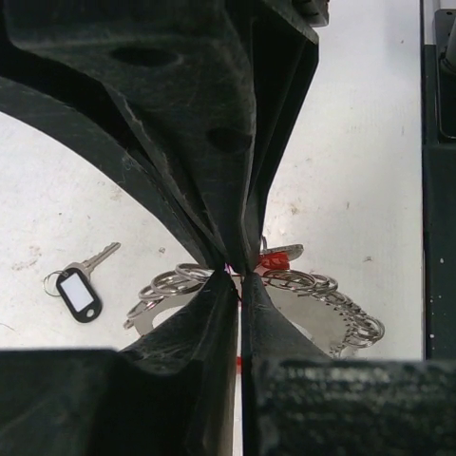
Relative to the gripper, how far over to the left or right is the small key seen at (74, 287), in cm?
left by 12.9cm

Give me the depth of the small key seen at (74, 287). (Unit: cm)
roughly 30.8cm

